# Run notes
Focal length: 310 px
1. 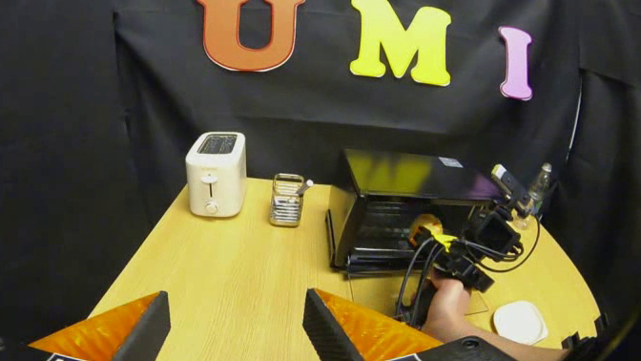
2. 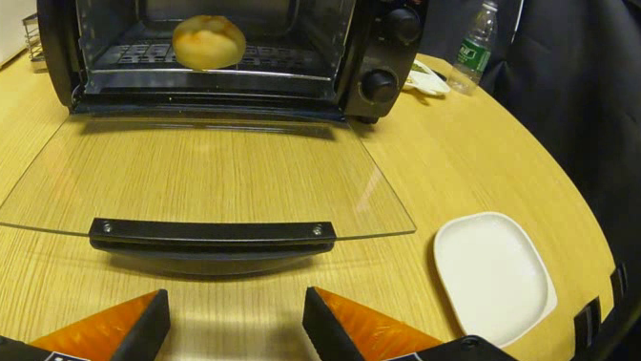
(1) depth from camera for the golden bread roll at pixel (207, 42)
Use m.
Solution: Estimated at 0.221 meters.
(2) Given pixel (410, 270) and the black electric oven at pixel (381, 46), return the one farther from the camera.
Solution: The more distant is the black electric oven at pixel (381, 46).
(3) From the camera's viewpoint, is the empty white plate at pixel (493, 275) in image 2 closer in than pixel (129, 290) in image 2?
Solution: No.
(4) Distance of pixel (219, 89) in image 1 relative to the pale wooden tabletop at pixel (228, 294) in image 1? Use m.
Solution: It comes to 0.632 meters.
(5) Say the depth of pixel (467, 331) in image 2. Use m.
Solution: It's roughly 0.163 meters from the lens.
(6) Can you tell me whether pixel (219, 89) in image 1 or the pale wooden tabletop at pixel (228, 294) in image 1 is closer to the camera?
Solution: Pretty sure it's the pale wooden tabletop at pixel (228, 294) in image 1.
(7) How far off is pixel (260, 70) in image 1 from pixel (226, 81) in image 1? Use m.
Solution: Roughly 0.104 meters.
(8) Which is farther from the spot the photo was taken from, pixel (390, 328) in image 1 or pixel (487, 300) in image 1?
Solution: Pixel (487, 300) in image 1 lies farther out.
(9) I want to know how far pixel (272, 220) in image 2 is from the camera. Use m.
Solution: Depth: 0.199 meters.
